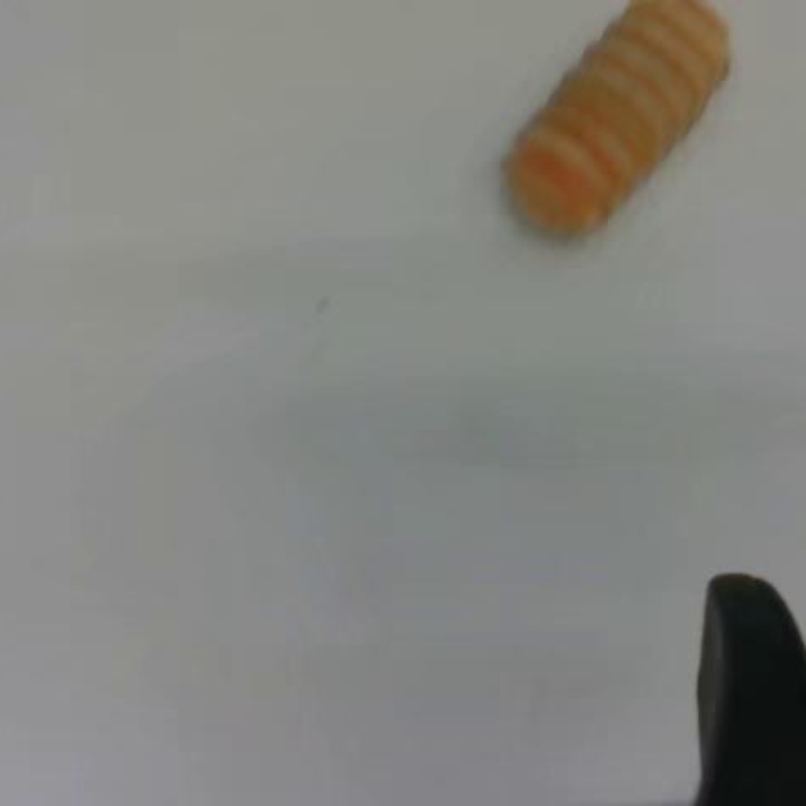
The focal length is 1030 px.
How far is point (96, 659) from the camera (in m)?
0.429
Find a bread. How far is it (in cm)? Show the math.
Location: (618, 115)
Edges: (570, 71), (665, 154)
Apparent size = √((665 - 570)² + (154 - 71)²) = 126 px
True size ≈ 6.2 cm
Depth = focal length · true size / apparent size = 1030 · 6.2 / 126 = 50.7 cm
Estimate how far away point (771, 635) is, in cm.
10.7
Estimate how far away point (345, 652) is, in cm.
42.9
